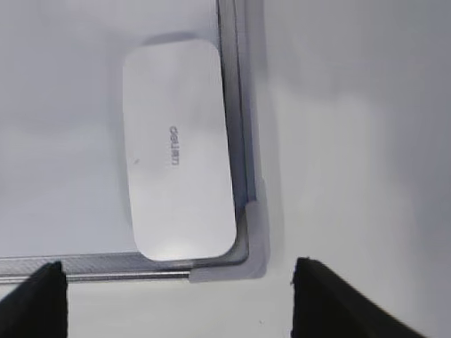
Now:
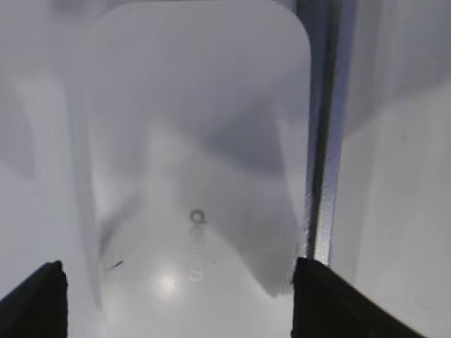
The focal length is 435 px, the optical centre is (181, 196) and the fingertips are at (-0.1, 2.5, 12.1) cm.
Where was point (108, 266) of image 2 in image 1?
[131, 163]
